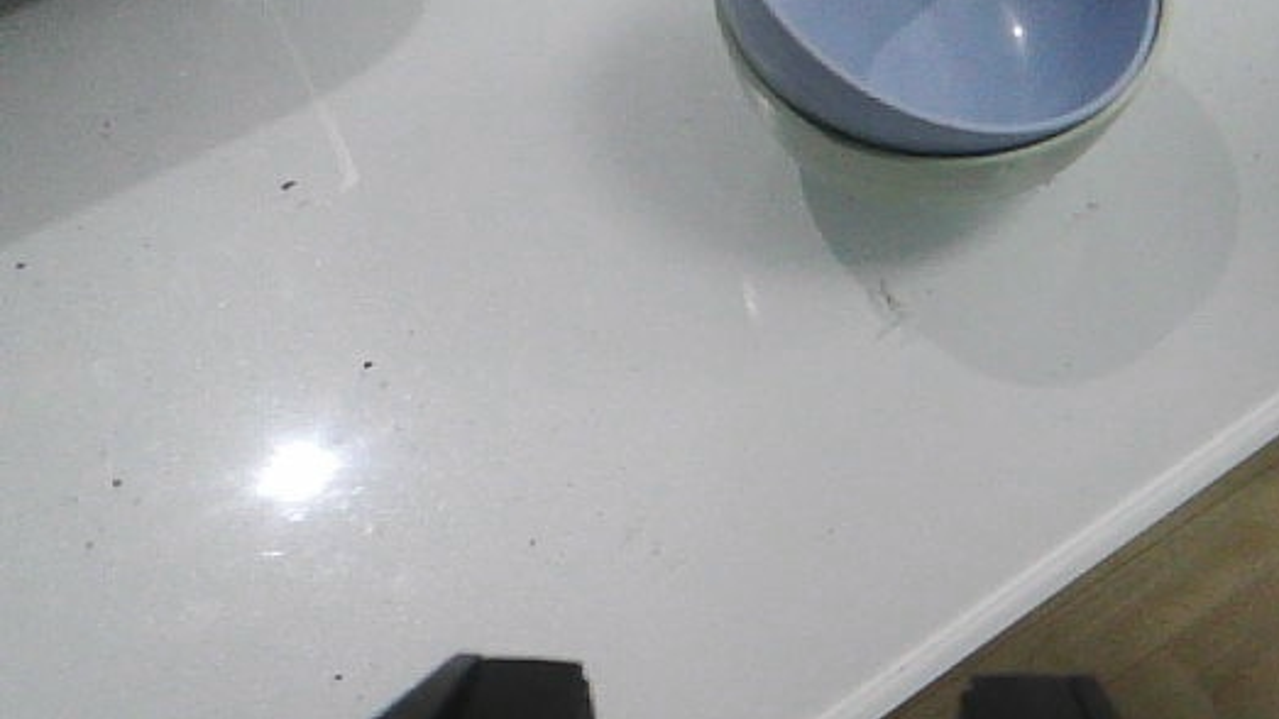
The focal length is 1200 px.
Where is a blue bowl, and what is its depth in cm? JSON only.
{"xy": [925, 47], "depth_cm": 39.7}
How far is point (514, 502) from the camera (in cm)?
34.9
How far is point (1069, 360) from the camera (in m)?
0.368
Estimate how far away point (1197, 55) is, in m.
0.416
